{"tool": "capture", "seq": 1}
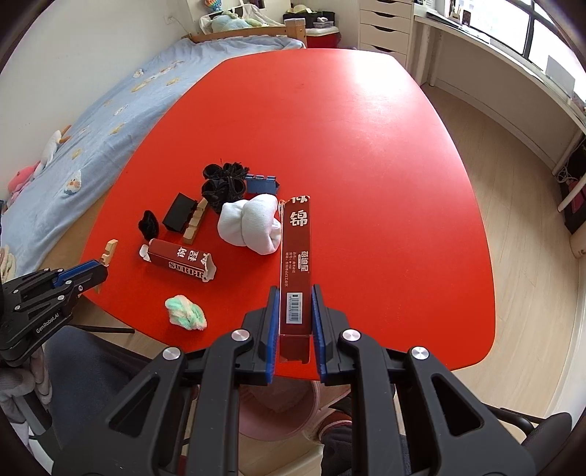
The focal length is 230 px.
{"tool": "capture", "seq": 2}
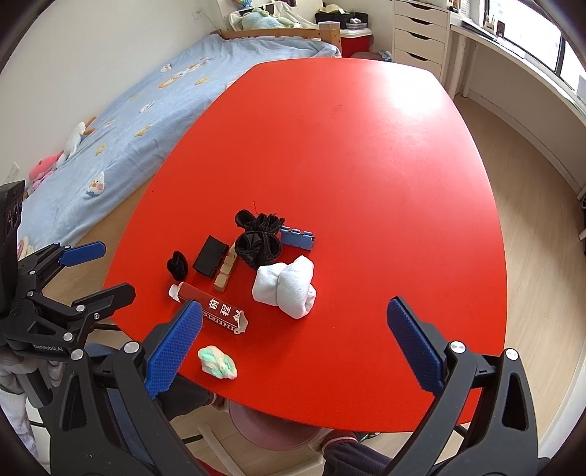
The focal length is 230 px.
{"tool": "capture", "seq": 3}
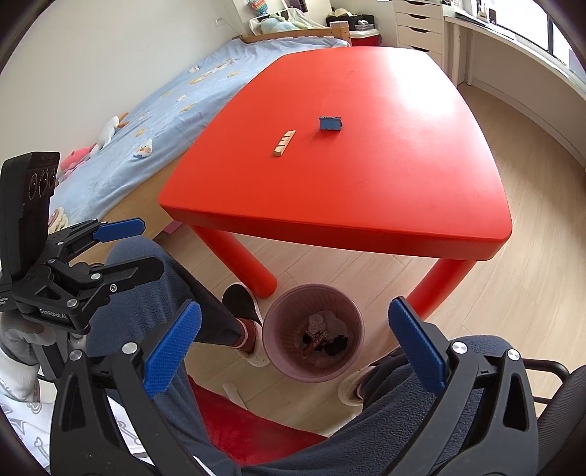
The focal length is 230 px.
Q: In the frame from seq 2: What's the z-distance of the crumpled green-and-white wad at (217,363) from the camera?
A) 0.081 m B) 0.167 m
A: B
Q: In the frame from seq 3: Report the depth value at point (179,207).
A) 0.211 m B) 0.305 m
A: B
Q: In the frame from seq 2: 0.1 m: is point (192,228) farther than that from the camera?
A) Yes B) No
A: A
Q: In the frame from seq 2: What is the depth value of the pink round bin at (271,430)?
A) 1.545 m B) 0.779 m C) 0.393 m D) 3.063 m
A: C
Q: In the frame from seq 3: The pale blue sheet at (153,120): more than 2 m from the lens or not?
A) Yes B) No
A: B
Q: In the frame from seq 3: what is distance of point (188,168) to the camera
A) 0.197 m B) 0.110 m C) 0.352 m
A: C
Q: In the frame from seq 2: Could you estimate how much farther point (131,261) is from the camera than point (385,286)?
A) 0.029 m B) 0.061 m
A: B
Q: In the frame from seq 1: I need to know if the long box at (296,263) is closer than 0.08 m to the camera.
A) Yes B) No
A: B
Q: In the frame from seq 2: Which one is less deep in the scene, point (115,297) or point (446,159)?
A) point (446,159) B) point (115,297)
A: B
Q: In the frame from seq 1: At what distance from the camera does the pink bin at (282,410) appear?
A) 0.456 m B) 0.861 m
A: A
